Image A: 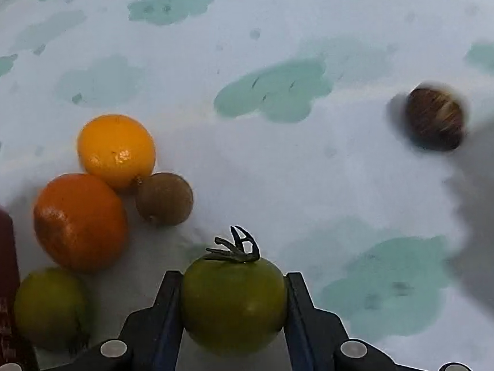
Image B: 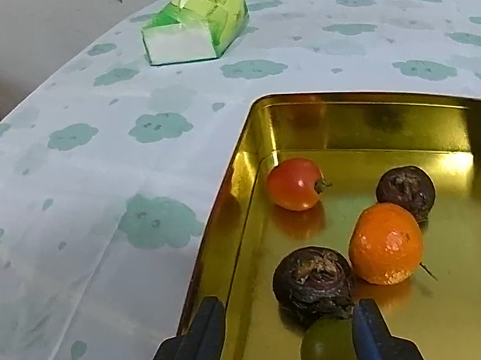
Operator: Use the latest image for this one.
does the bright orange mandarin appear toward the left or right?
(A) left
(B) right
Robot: (B)
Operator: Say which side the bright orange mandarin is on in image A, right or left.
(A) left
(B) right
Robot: (A)
